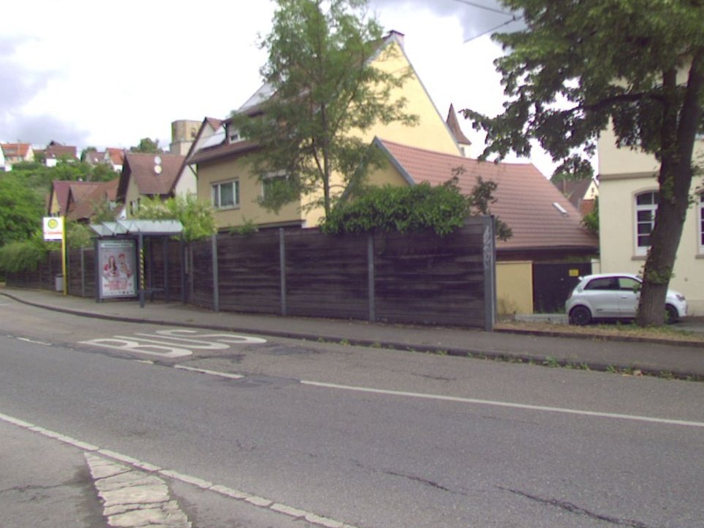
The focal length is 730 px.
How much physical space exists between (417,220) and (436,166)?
57.9 feet

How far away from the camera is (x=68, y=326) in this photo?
1942 cm

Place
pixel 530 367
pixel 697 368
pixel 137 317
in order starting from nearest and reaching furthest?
1. pixel 697 368
2. pixel 530 367
3. pixel 137 317

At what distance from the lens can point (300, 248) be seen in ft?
56.1

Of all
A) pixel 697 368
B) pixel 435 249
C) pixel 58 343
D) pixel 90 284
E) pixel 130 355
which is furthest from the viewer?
pixel 90 284

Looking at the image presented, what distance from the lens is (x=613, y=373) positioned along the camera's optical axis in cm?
923

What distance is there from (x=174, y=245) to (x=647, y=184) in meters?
16.0

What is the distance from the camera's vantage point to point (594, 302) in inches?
883

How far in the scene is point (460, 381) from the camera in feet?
30.2

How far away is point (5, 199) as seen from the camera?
48.3 meters

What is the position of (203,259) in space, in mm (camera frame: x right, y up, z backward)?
(-4280, 120, -21048)

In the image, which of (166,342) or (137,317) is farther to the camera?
(137,317)

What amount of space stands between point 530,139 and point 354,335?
601 centimetres

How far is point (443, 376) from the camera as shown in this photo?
31.2 ft

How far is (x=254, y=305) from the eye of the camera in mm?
18498

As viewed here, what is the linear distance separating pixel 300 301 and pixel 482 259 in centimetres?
531

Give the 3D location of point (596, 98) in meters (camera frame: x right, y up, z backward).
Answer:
(5.24, 3.44, -15.48)

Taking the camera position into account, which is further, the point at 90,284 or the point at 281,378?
the point at 90,284

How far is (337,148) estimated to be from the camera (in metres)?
15.8

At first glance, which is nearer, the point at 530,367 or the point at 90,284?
the point at 530,367

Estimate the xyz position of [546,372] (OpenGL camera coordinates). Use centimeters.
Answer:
(256, -139, -957)

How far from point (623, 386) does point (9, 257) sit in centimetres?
4305

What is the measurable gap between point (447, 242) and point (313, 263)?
13.1 ft
